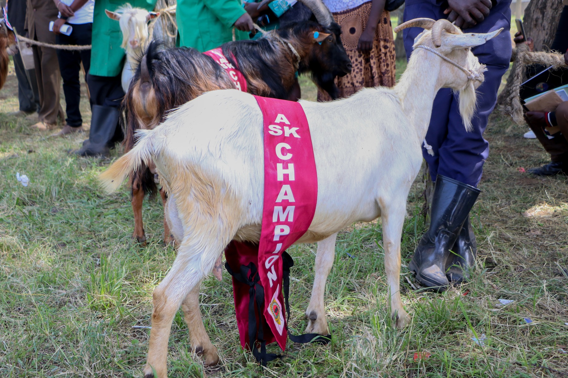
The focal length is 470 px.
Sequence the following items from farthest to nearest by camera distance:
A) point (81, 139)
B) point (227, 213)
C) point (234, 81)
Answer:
point (81, 139) > point (234, 81) > point (227, 213)

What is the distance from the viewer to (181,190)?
1847 millimetres

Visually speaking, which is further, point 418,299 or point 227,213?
point 418,299

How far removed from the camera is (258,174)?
5.95 ft

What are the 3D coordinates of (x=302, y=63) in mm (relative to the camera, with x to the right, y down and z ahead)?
(164, -1131, 4206)

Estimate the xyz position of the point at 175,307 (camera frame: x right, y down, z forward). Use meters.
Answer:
(-0.41, 0.45, 1.77)

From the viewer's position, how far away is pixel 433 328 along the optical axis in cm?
231

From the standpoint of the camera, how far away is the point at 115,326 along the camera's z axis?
2394mm

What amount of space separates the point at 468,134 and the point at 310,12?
7.58 feet

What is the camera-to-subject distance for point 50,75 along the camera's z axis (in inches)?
267

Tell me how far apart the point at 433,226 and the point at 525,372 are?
1.07m

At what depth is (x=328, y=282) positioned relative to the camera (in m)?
2.79

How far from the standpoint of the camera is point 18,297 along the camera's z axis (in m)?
2.62

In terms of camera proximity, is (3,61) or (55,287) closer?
(55,287)

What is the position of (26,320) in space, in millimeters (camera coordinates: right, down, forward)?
(-1348, 688, 2429)

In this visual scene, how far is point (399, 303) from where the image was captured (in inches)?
91.2

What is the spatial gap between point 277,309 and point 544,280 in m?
1.68

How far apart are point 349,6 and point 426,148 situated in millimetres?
2329

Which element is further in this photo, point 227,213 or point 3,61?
point 3,61

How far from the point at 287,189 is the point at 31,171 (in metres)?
3.90

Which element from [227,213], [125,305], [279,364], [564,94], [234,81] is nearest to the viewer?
[227,213]

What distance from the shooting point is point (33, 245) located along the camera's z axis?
10.7ft

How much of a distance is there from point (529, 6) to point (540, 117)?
8.24 ft
